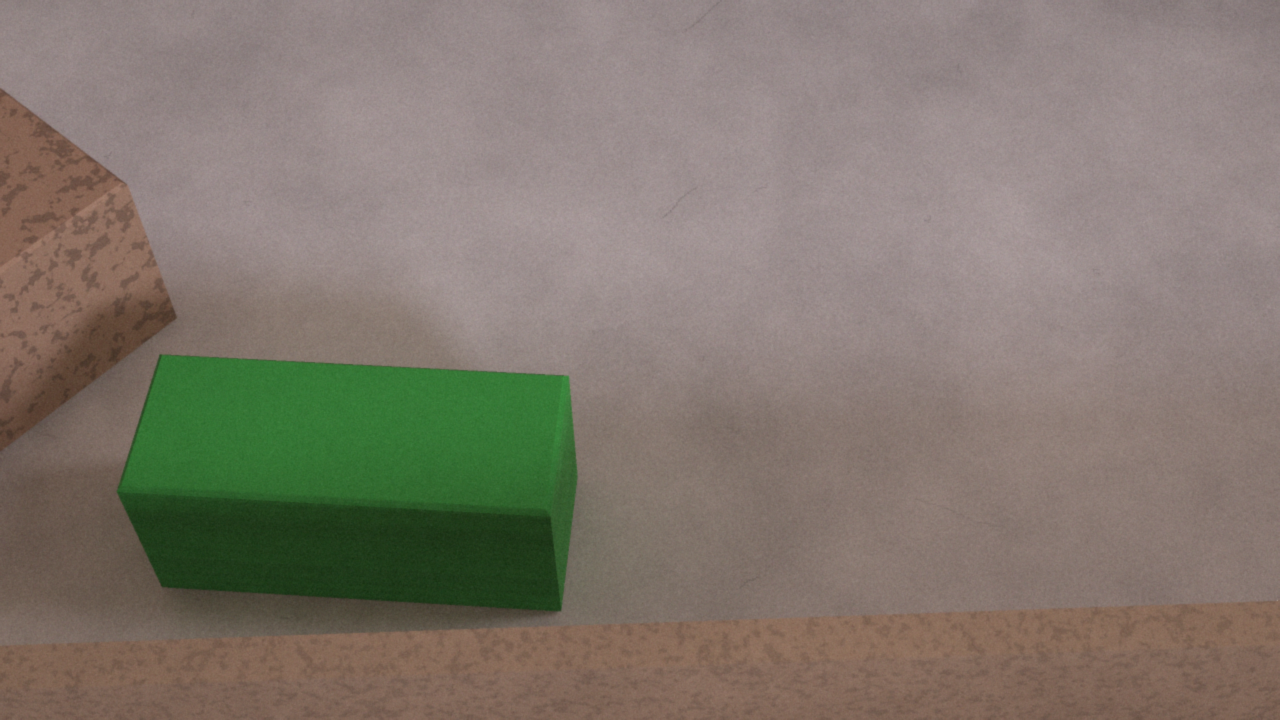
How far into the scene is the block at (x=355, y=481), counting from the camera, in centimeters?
33.0

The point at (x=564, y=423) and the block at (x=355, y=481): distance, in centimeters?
4.2

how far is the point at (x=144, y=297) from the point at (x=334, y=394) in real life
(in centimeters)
7.4

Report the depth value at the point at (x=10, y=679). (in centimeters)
26.5

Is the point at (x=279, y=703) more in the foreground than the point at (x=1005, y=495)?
yes

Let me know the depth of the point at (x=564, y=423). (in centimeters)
34.1

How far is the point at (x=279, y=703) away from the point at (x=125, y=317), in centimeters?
14.8

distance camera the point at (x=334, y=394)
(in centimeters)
34.2

